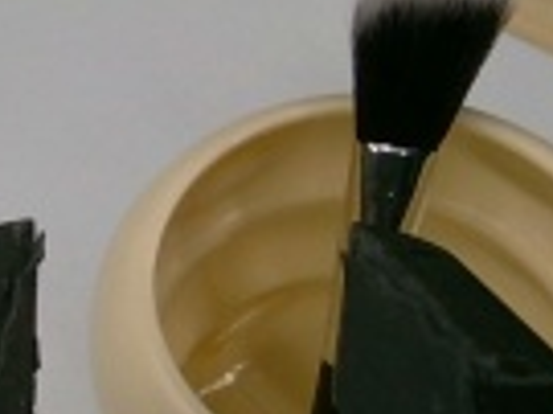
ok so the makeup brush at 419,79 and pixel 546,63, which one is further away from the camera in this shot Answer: Pixel 546,63
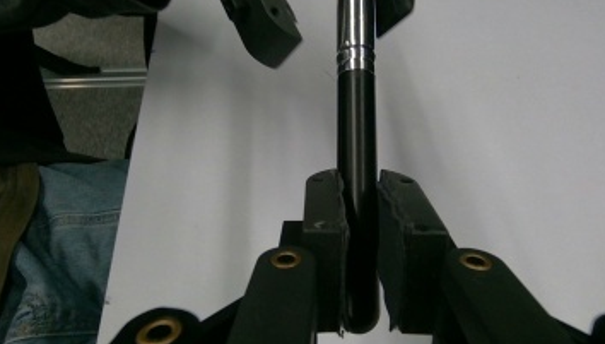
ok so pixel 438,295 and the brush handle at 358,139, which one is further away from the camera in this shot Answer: The brush handle at 358,139
